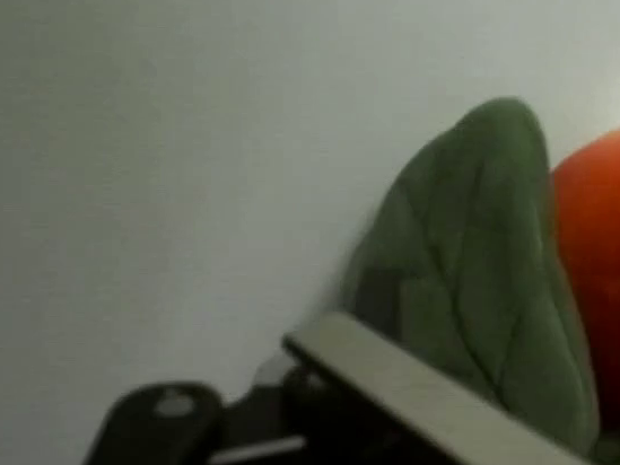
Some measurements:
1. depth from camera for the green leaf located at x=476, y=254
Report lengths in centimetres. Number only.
15.6
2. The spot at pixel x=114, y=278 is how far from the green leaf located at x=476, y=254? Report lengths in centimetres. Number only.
12.7
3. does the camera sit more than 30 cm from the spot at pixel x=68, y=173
no
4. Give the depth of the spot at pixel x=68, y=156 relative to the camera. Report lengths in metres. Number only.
0.233
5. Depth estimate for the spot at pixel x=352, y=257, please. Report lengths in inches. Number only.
9.0
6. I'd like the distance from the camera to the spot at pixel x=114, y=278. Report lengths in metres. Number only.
0.250
